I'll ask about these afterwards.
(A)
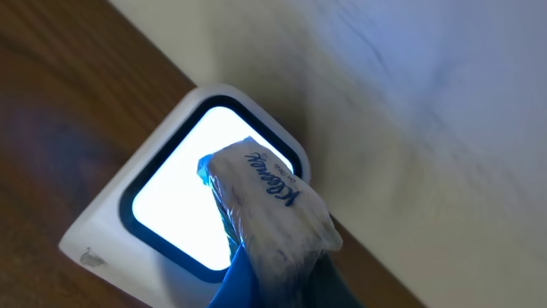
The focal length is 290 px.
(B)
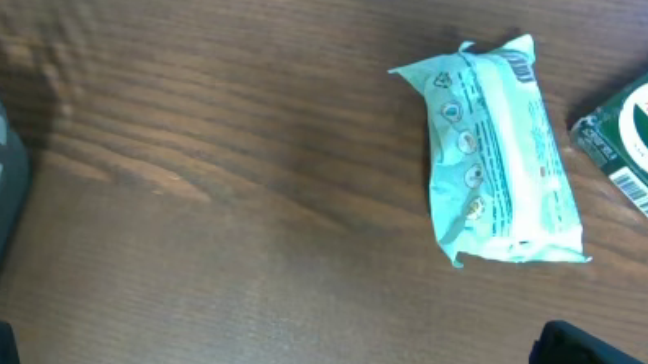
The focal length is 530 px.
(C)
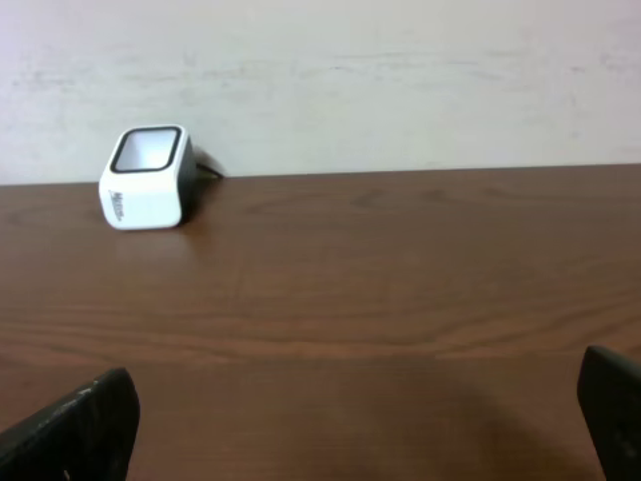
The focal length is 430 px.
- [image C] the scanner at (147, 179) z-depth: 49.0 cm.
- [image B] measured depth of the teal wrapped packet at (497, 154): 26.5 cm.
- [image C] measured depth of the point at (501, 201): 52.4 cm.
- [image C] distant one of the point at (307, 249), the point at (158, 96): The point at (158, 96).
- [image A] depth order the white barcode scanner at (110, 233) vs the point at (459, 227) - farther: The point at (459, 227).
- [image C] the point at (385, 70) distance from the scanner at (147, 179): 31.7 cm.
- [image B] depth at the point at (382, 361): 27.5 cm.
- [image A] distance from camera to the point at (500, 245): 21.3 cm.
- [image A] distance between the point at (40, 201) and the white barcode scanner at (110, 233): 7.4 cm.
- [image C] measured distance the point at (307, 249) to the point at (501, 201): 25.3 cm.
